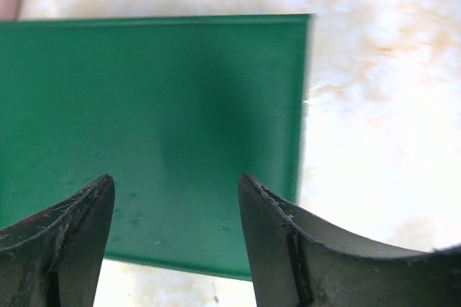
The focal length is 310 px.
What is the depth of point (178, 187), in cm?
20.6
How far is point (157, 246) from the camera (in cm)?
21.4
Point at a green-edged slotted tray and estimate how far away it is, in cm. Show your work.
Pixel: (155, 101)
Opposite edges: (149, 18), (150, 264)
Size in the image = √((150 - 149)² + (264 - 18)²) = 246 px
Real size ≈ 16.7 cm
Depth = focal length × real size / size in the image = 310 × 16.7 / 246 = 21.0 cm
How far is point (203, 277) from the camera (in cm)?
30.8
